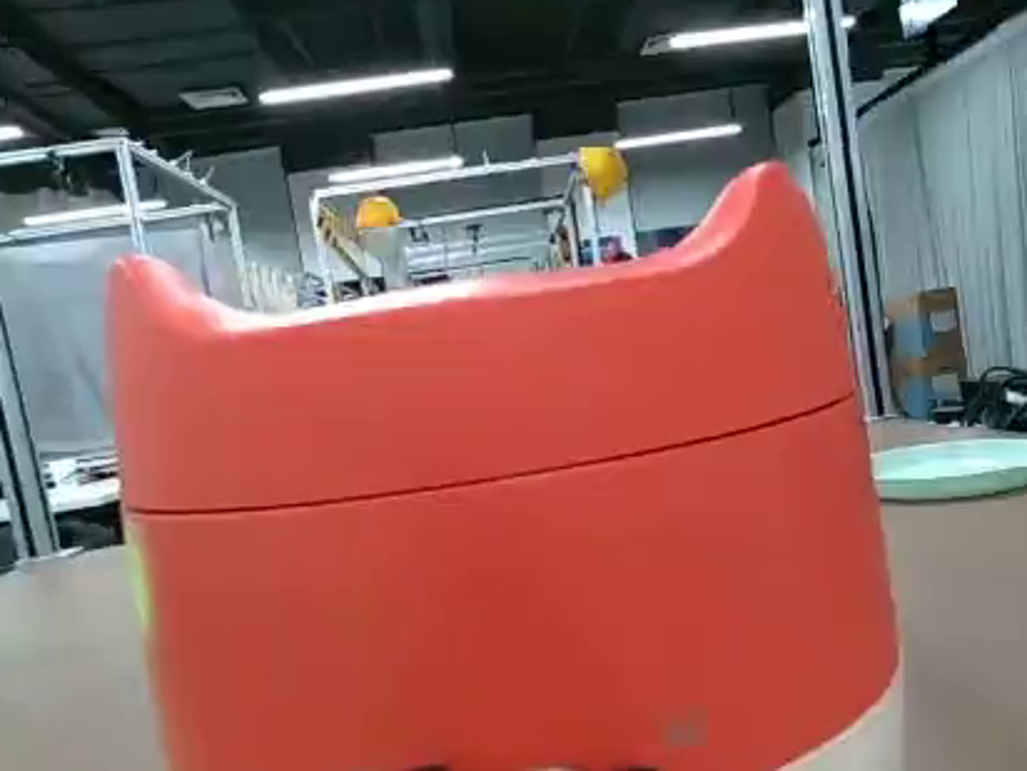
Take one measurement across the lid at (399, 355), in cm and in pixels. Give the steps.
Actual span ≈ 13.8 cm
Edges: (116, 397), (833, 293)
Apparent span = √((833 - 116)² + (397 - 293)²) = 725 px
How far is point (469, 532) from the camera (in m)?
0.156
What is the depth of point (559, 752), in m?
0.162
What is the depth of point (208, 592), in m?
0.167
